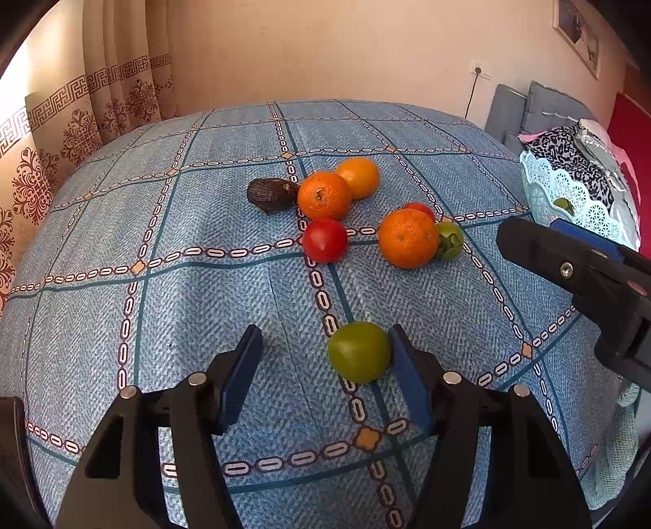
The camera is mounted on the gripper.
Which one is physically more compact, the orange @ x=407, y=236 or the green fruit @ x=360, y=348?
green fruit

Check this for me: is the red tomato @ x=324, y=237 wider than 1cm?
Yes

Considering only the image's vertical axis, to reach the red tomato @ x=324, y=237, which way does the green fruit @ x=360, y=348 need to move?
up

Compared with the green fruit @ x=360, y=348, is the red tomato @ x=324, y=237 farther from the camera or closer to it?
farther

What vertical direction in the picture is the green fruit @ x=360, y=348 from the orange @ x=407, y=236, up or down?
down

